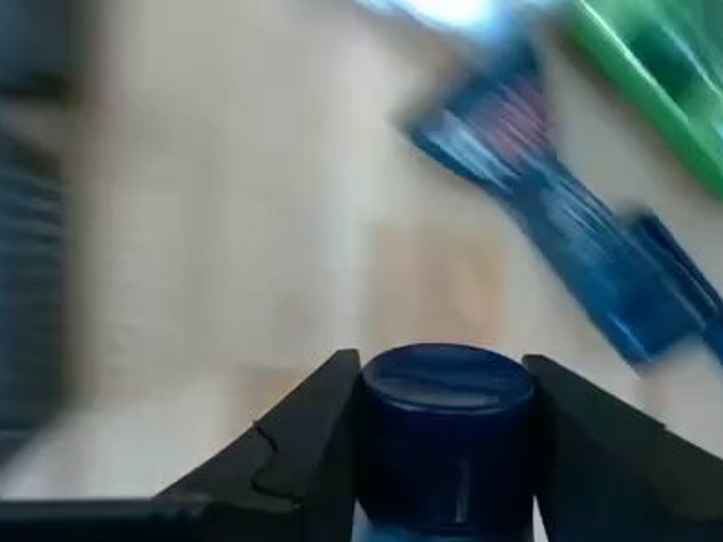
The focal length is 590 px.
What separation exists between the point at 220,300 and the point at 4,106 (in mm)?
96

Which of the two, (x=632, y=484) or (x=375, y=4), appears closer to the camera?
(x=632, y=484)

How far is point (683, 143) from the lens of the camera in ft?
0.53

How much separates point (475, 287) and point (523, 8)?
8.1 centimetres

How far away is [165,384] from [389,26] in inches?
5.36

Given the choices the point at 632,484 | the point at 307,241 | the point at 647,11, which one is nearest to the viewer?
the point at 632,484

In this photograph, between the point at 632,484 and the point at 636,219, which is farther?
the point at 636,219

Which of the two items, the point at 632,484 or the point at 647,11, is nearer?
the point at 632,484

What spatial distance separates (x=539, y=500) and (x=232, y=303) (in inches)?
4.96

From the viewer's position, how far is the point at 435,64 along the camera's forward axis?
0.610 ft

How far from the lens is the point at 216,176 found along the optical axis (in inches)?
7.63

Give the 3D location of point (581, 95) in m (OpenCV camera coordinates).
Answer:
(0.068, -0.054, 0.180)

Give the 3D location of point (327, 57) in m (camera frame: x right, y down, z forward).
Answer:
(-0.011, -0.068, 0.190)

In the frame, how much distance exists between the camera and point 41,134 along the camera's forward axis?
199 millimetres

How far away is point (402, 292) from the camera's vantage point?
187mm

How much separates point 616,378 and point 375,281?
81 mm

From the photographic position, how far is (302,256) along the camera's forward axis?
0.19 meters

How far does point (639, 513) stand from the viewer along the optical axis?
0.06 m

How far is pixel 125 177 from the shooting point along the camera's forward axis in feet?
0.65

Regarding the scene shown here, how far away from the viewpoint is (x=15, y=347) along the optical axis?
17.7cm

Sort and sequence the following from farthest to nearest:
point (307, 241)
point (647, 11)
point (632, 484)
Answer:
point (307, 241) > point (647, 11) > point (632, 484)

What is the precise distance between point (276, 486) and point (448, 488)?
3.0 centimetres

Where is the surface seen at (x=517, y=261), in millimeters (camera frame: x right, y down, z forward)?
(49, -3, 183)
